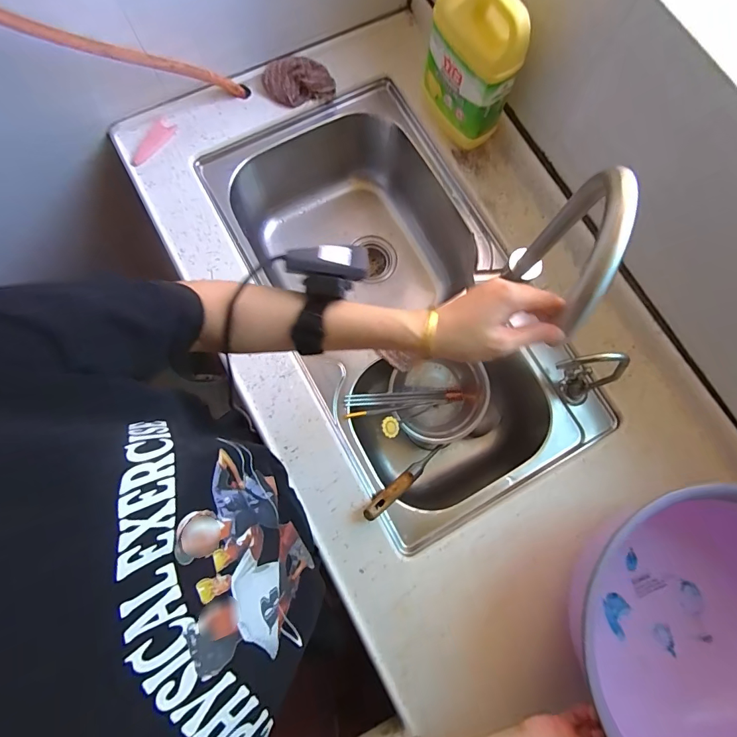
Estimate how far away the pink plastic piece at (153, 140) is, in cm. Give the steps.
Edge pixels: (171, 122), (131, 164)
Actual size ≈ 9.8 cm
Size in pixels = √((171 - 131)² + (164 - 122)²) = 58 px
Focal length ≈ 410 px
Depth = focal length · actual size / size in pixels = 410 · 9.8 / 58 = 69.3 cm
